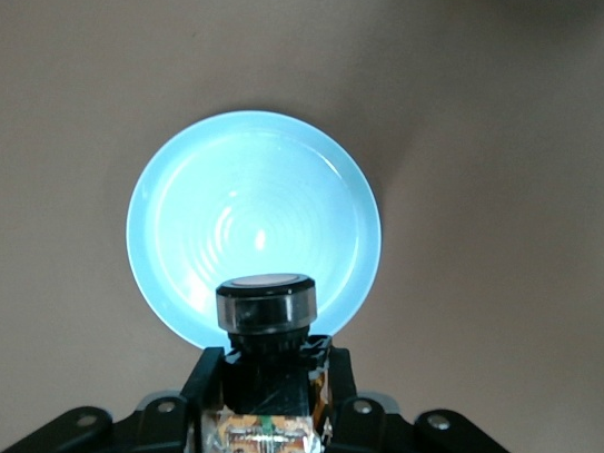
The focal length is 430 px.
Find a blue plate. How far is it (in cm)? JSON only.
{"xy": [255, 213], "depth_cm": 32.0}
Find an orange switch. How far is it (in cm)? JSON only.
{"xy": [265, 306], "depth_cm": 13.6}
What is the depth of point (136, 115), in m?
0.314
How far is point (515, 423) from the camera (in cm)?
36.4
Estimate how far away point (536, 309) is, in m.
0.346
